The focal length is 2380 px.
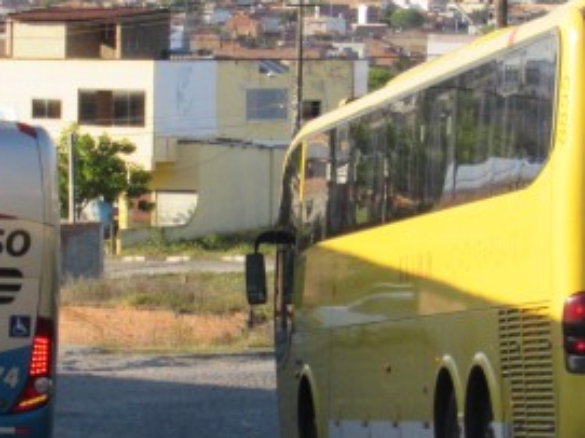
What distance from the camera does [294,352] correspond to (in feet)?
91.2

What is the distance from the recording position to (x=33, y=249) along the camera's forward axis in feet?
71.2

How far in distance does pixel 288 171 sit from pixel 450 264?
27.8 ft

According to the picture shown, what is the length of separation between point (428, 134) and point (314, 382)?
6356mm

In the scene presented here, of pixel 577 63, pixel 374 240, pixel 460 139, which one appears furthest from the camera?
pixel 374 240

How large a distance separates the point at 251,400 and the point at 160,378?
5.61 meters

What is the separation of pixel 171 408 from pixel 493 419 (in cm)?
2299

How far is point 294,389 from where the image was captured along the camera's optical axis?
2777cm

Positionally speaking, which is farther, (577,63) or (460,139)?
(460,139)

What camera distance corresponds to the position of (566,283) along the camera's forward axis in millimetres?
16570

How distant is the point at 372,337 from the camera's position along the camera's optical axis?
2358cm

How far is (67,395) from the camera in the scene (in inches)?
1760

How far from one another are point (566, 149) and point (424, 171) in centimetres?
452

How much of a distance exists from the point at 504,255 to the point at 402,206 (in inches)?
153

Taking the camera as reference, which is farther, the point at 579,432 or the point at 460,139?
the point at 460,139

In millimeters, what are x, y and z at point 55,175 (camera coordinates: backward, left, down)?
(-21860, 2181, -397)

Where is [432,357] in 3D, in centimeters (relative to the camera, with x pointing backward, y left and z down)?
(-2087, -123, 121)

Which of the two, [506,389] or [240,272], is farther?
[240,272]

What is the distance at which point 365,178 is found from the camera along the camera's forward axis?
2363 cm

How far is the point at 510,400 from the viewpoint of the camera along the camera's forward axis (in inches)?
709

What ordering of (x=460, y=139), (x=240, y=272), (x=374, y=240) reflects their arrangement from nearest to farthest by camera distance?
(x=460, y=139), (x=374, y=240), (x=240, y=272)

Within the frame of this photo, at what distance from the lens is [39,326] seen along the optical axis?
21.8m

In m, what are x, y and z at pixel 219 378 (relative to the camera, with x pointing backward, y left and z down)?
(-48.38, 1.49, 3.24)
